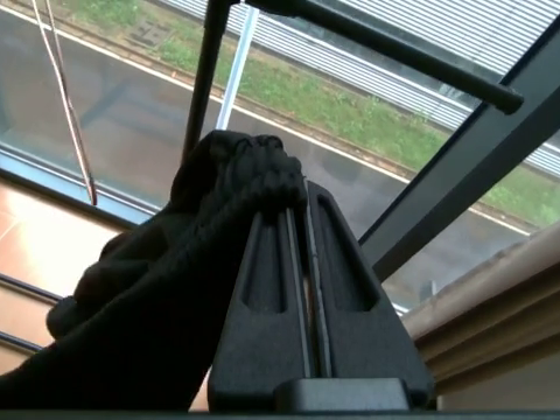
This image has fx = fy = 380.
If you stretched a string from the spot at pixel column 453, row 362 straight to the spot at pixel column 173, row 166, how long would it be in centimeters?
123 centimetres
How far back from the lens is the spot at pixel column 173, row 166 in centimeters?
147 centimetres
Q: distance between the spot at pixel column 222, row 102 and the spot at pixel column 274, row 118 in centimeters?
18 centimetres
How much is the distance from the spot at pixel column 77, row 67 to the spot at pixel column 504, row 391 in centimeters?
184 centimetres
